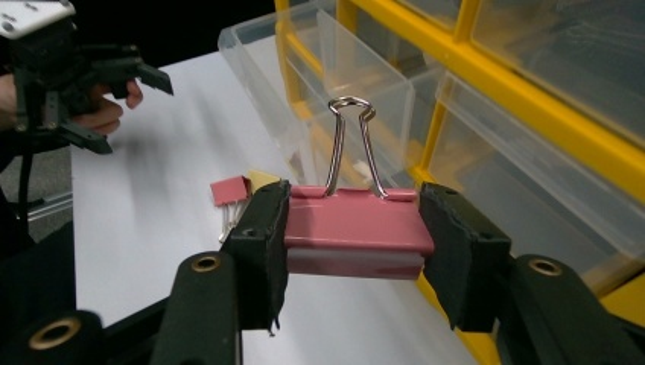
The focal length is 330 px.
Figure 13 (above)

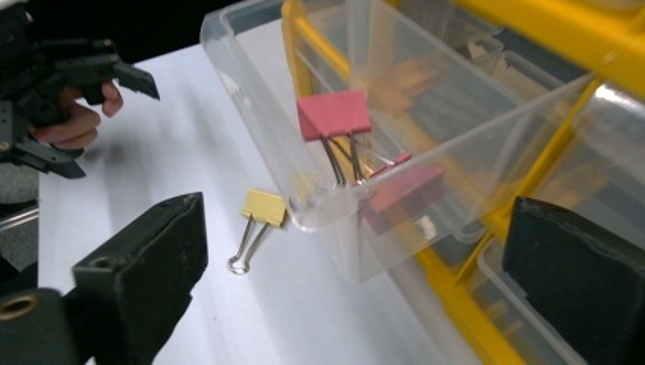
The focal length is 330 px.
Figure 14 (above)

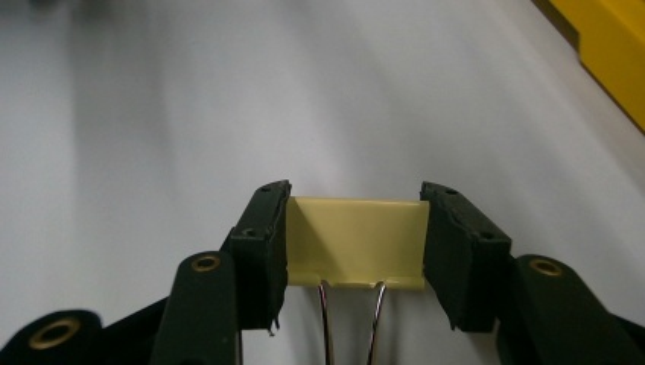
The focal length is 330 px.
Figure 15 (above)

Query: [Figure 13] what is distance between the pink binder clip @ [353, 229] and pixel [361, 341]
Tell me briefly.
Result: About 0.233 m.
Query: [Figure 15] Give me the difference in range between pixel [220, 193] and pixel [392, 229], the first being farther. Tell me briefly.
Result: By about 0.047 m.
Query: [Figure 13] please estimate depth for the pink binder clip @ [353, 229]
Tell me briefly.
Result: Depth: 0.082 m.
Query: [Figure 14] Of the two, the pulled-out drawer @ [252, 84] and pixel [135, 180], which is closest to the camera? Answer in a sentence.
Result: The pulled-out drawer @ [252, 84] is closer to the camera.
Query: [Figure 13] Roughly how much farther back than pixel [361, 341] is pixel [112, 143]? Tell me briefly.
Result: By about 0.182 m.
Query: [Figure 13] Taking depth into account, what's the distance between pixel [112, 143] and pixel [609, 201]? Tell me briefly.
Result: About 0.529 m.
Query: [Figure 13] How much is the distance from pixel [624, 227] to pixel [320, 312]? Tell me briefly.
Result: About 0.231 m.
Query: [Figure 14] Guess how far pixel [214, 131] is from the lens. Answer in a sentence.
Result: The camera is 0.395 m from pixel [214, 131].
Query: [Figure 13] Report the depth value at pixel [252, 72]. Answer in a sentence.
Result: It's about 0.199 m away.
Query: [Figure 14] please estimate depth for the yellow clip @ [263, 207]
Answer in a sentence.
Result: I'd estimate 0.305 m.
